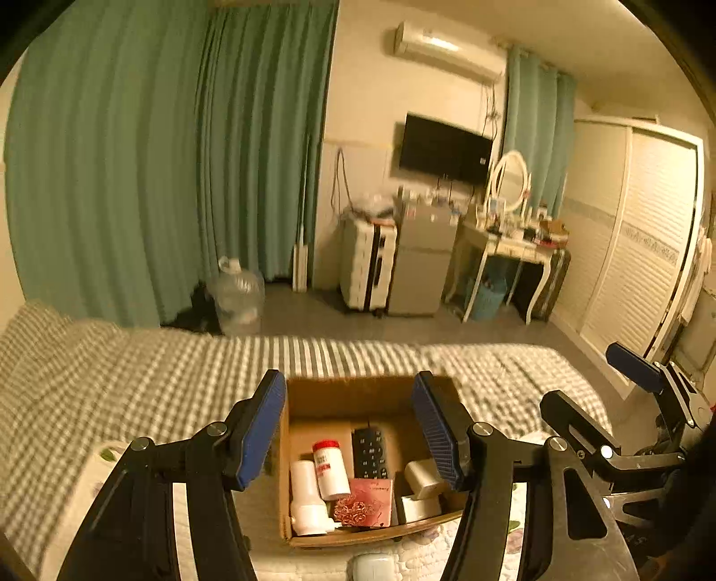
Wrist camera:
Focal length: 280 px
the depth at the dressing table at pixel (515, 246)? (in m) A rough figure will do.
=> 1.6
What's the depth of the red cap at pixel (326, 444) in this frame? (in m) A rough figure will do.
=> 0.3
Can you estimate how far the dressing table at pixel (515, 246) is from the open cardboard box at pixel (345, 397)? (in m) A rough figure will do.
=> 1.8
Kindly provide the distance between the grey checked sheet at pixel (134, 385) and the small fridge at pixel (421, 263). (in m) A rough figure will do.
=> 1.7
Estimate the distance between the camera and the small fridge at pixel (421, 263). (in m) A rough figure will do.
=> 1.7
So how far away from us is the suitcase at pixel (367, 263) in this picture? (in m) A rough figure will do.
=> 1.7
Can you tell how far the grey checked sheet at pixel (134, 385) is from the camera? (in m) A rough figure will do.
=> 0.3
